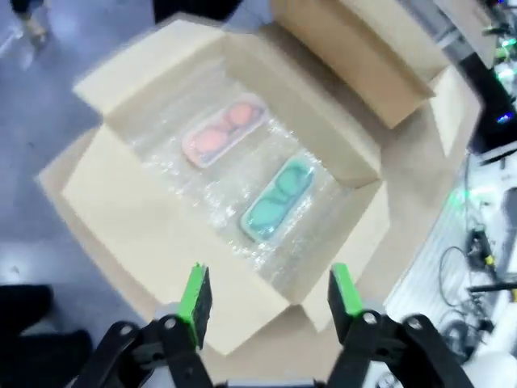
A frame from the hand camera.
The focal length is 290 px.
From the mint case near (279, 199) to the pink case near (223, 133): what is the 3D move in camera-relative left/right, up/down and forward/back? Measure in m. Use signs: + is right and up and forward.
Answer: -0.095, 0.112, 0.015
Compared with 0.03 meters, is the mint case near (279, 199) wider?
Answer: yes
